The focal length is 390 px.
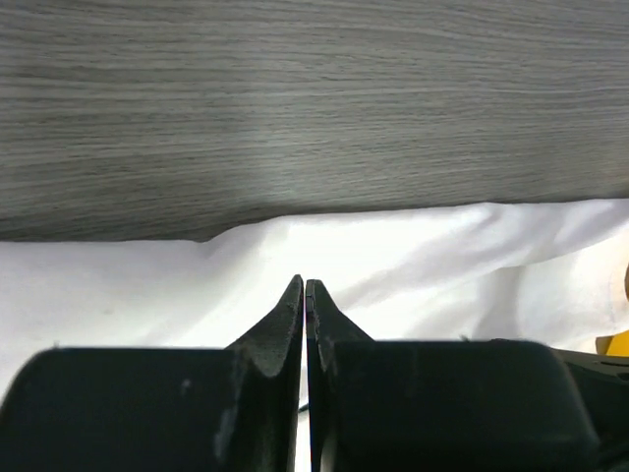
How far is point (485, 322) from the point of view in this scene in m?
0.29

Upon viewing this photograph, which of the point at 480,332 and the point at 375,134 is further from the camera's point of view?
the point at 480,332

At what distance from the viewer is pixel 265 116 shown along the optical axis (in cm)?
16.5

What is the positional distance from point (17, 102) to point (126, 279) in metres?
0.07

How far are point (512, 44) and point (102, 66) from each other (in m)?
0.20

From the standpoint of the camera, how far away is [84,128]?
0.456ft

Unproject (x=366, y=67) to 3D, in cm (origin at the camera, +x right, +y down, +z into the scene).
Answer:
(2.3, -7.8, 17.6)

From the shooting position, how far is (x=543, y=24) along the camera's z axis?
209 mm

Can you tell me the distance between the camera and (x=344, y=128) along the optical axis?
0.18 m

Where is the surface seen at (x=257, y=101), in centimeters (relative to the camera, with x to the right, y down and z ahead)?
(-2.4, -5.7, 16.1)

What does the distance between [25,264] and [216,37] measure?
0.11m

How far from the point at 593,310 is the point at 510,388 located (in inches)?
15.28

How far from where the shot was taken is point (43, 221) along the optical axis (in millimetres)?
144

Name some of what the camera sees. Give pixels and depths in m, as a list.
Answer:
- white cloth (413, 256): 0.223 m

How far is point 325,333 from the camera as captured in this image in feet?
0.29

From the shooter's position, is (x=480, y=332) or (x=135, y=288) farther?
(x=480, y=332)

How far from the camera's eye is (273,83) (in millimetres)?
161

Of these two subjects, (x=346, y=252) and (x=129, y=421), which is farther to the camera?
(x=346, y=252)
